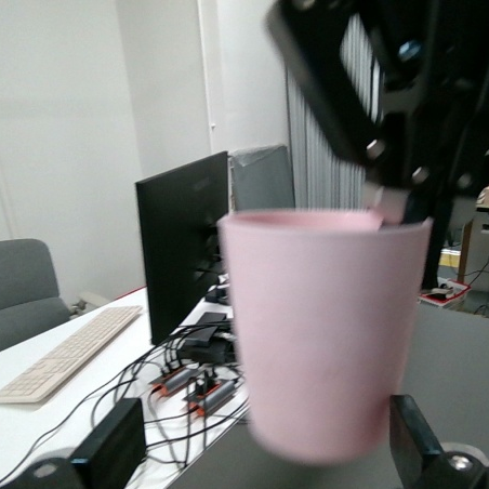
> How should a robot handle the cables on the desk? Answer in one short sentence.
Move them slowly and gently, without tugging, because they are tangled and connected to devices.
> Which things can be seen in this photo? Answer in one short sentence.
There is a pink cup, a black monitor, a keyboard, tangled cables, a grey chair and parts of a black gripper.
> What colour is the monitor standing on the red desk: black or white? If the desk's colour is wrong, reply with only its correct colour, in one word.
White
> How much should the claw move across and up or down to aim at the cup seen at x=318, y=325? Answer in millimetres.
18 mm to the right, 46 mm up
